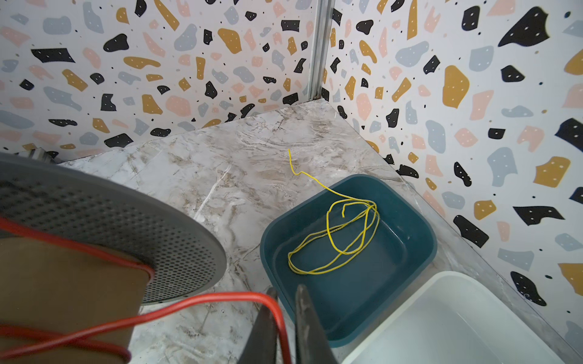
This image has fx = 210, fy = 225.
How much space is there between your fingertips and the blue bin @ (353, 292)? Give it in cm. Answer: 25.8 cm
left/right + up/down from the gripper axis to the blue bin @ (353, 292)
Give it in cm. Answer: right by 10.2 cm, down by 19.1 cm
